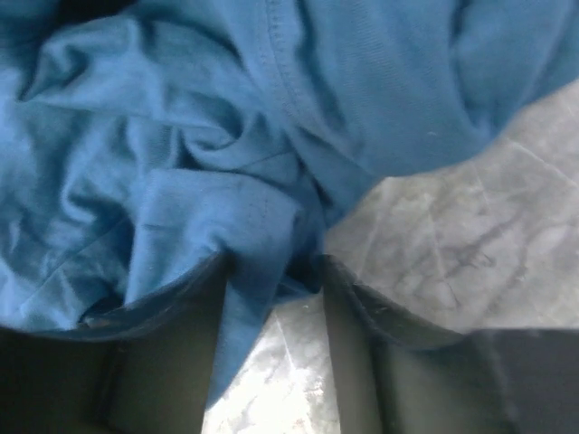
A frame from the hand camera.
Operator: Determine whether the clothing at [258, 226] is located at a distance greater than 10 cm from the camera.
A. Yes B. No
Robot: A.
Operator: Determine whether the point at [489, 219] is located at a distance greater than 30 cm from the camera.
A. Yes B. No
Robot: B.
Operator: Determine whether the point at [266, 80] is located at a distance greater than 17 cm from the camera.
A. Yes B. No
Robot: B.
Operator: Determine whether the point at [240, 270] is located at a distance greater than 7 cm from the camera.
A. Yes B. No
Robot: A.
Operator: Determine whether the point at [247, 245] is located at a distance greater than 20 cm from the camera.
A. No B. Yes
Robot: A.
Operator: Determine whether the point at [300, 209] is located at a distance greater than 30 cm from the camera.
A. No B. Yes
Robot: A.
